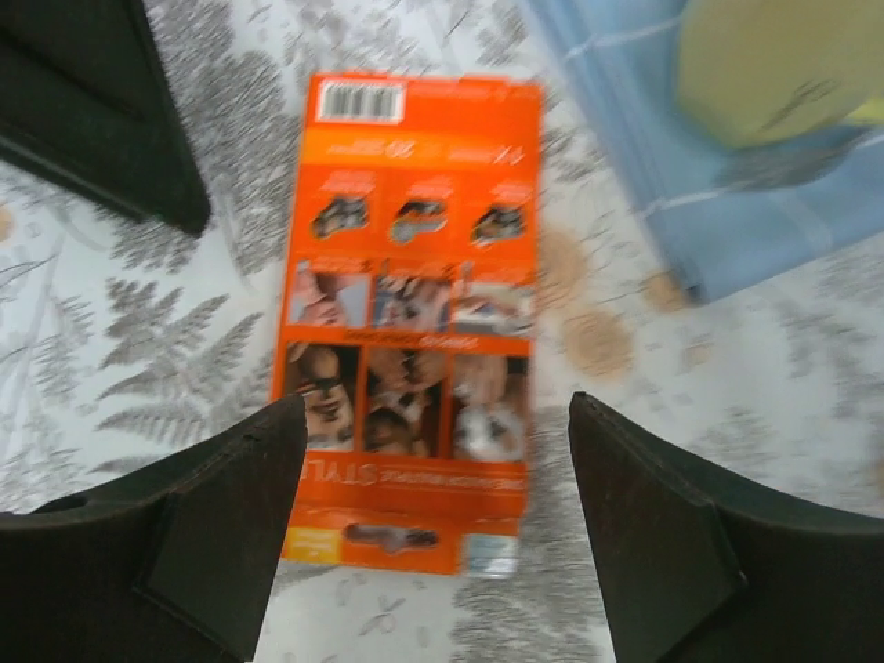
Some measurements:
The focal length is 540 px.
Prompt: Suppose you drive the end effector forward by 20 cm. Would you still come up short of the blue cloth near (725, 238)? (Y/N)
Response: N

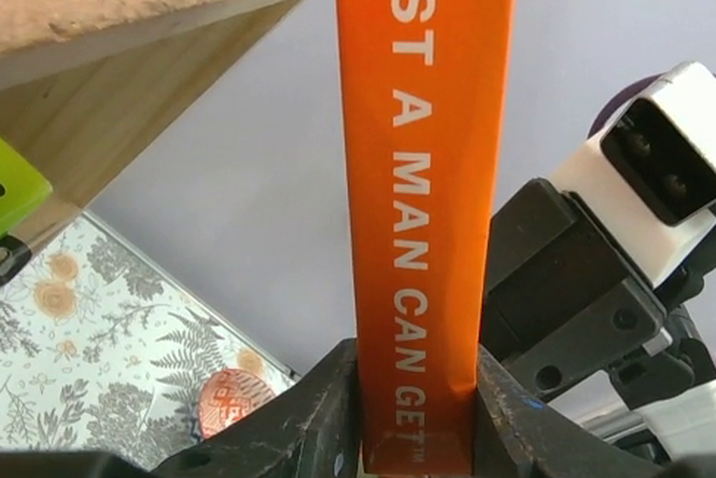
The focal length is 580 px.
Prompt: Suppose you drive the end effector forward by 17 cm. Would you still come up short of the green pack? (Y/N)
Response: N

